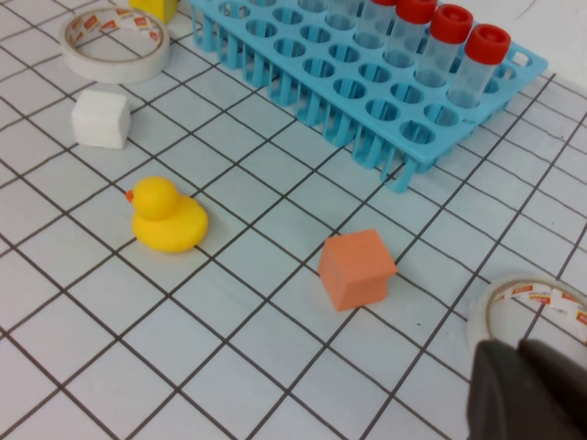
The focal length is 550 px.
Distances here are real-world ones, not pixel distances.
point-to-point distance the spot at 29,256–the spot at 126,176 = 0.090 m.
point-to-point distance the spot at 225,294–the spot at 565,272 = 0.252 m.
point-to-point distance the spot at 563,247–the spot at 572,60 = 0.249 m.
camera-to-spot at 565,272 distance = 0.413 m.
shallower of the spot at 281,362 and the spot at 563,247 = The spot at 281,362.
